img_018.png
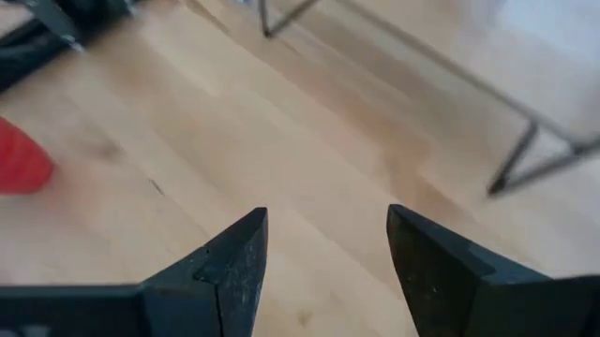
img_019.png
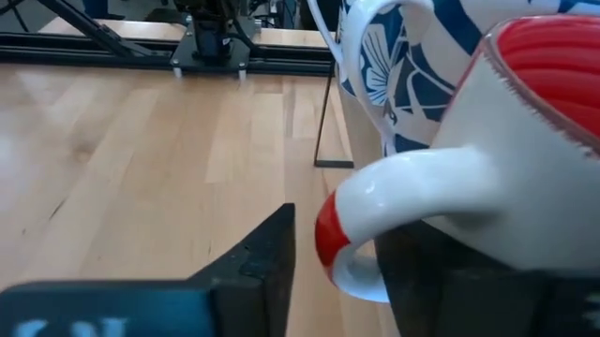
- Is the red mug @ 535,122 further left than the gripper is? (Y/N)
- N
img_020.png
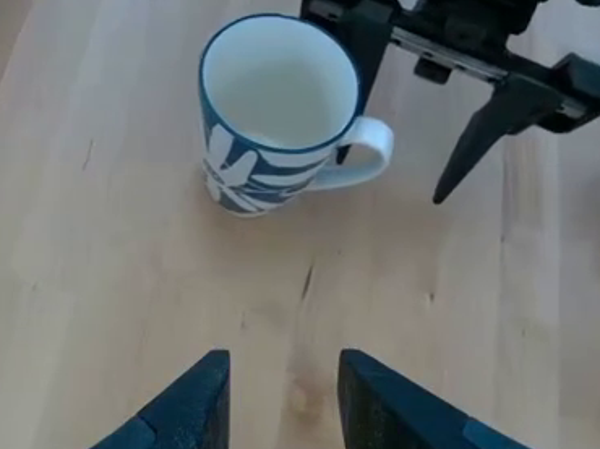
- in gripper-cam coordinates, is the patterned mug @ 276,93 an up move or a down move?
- Up
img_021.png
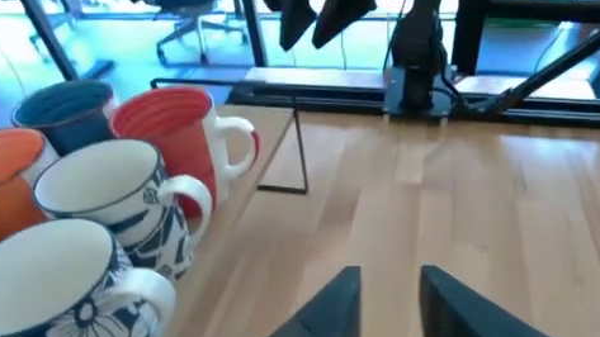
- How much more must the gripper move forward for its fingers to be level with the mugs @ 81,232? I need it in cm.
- Roughly 13.5 cm
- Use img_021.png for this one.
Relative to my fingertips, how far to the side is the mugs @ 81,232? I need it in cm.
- 17.6 cm left
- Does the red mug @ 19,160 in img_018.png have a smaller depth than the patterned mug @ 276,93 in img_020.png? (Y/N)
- N
